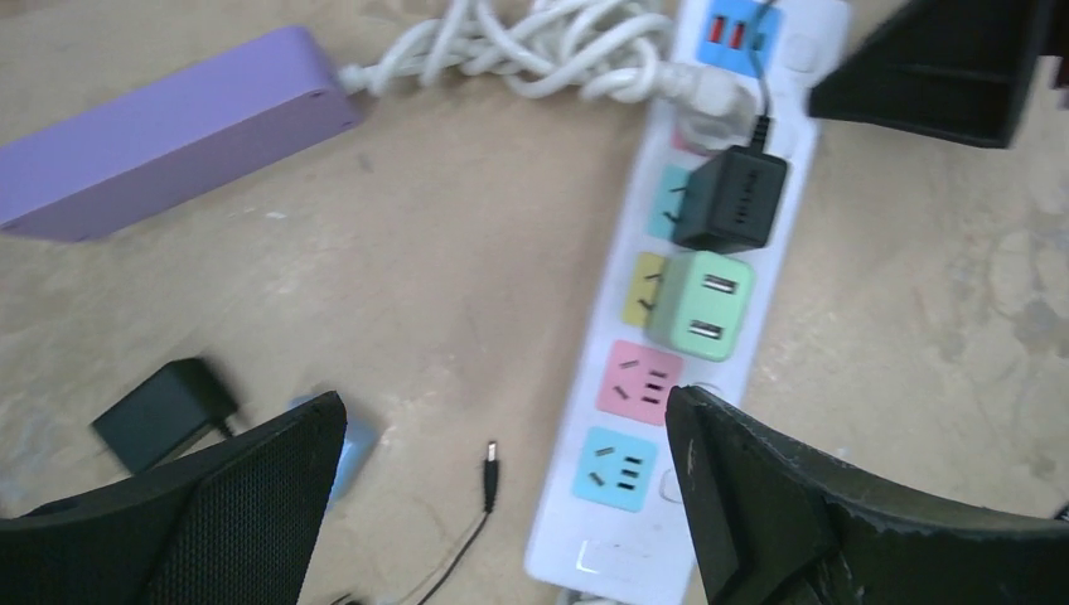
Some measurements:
With the camera unmoved, the horizontal direction the plug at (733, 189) must move in to be centred is left.
Going from the plug at (733, 189) to the white power strip at (610, 548) in camera left/right, up/down and forward/back terms: 1.5 inches left, 6.2 inches down and 2.0 inches forward.
The green USB charger at (706, 280) reaches the white power strip at (610, 548) after moving, by the camera's directions, 1.2 inches left, 4.9 inches down and 1.8 inches forward.
